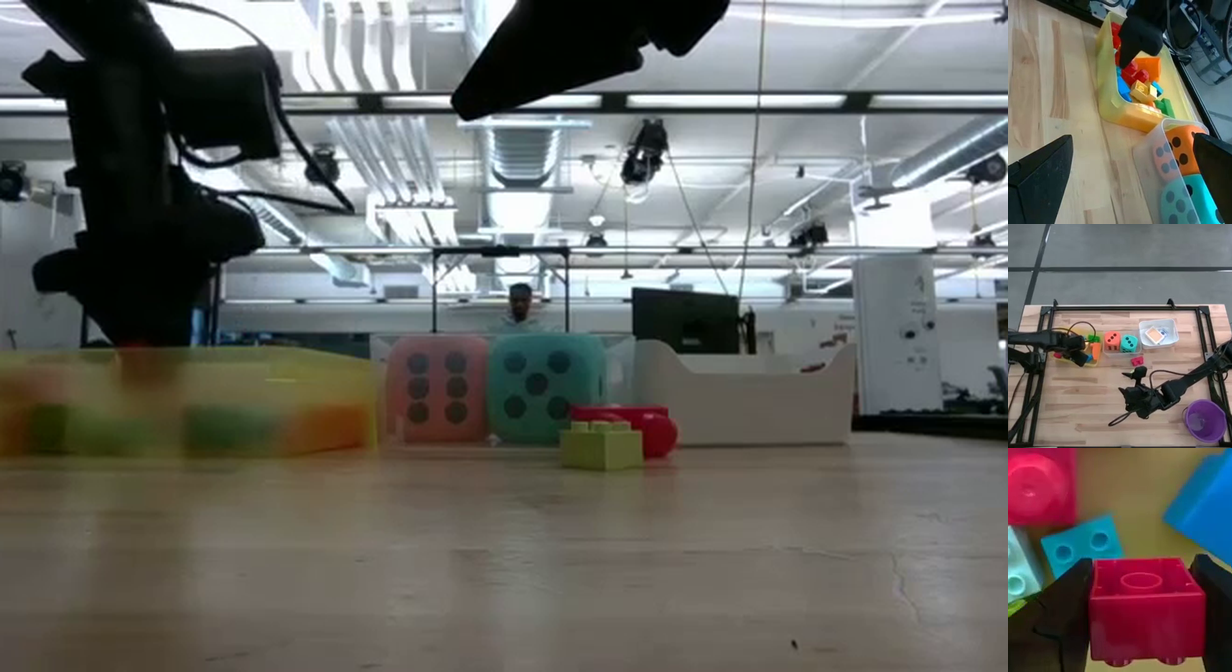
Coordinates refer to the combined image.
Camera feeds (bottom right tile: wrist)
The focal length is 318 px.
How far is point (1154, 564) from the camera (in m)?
0.102
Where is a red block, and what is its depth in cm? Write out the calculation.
Position in the image: (1146, 607)
Endpoints: (1088, 613), (1205, 610)
Size in pixels = sqrt((1205 - 1088)**2 + (613 - 610)**2) = 117 px
True size ~ 2.9 cm
Distance = focal length * true size / size in pixels = 318 * 2.9 / 117 = 7.9 cm
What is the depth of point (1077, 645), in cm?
7.6
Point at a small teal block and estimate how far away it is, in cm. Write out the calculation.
Position in the image: (1081, 543)
Endpoints: (1046, 558), (1117, 534)
Size in pixels = sqrt((1117 - 1046)**2 + (558 - 534)**2) = 75 px
True size ~ 3.3 cm
Distance = focal length * true size / size in pixels = 318 * 3.3 / 75 = 14.0 cm
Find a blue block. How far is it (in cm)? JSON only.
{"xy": [1231, 494], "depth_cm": 12.5}
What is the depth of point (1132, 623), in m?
0.079
